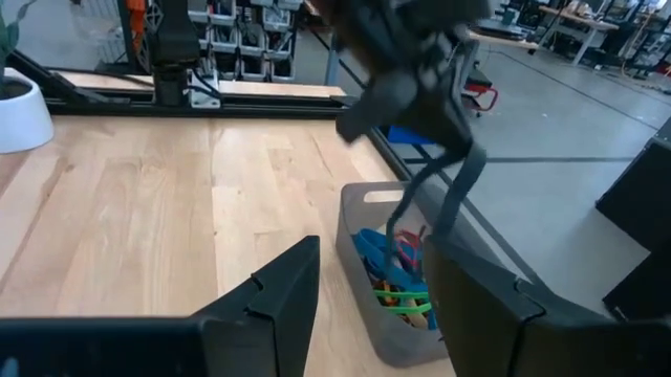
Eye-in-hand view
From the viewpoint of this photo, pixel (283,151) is 0.59 meters away.
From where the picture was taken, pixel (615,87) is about 5.04 meters away.
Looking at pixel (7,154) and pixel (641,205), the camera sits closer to pixel (7,154).
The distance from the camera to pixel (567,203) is 2.24 meters.
